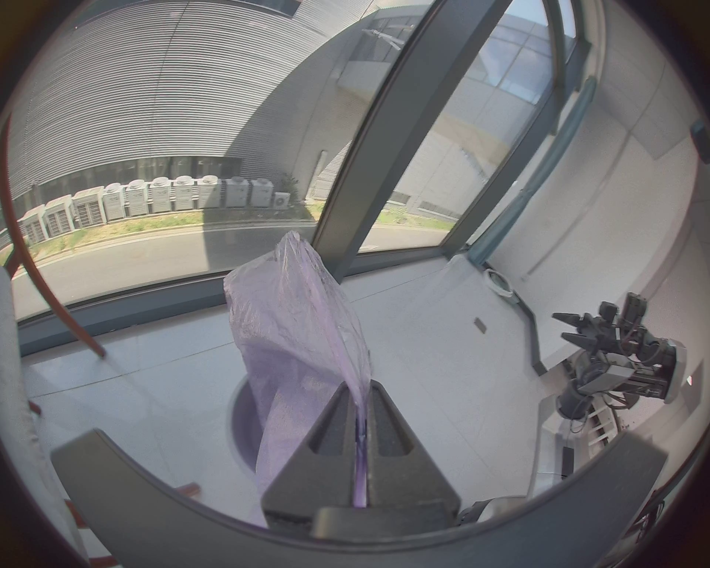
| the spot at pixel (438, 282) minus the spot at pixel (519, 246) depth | -28 in. |
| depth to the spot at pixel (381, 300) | 35 in. |
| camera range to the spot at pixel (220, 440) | 12 in. |
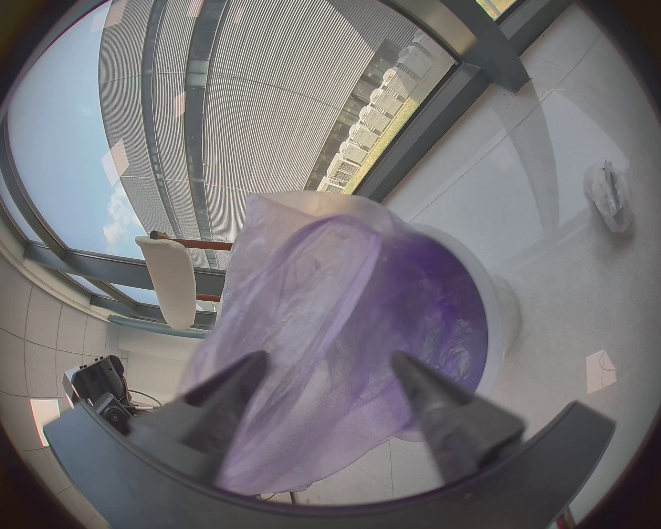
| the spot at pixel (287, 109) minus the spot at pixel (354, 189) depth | -10 in. |
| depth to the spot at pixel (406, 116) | 15 in. |
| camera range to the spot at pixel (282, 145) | 18 in. |
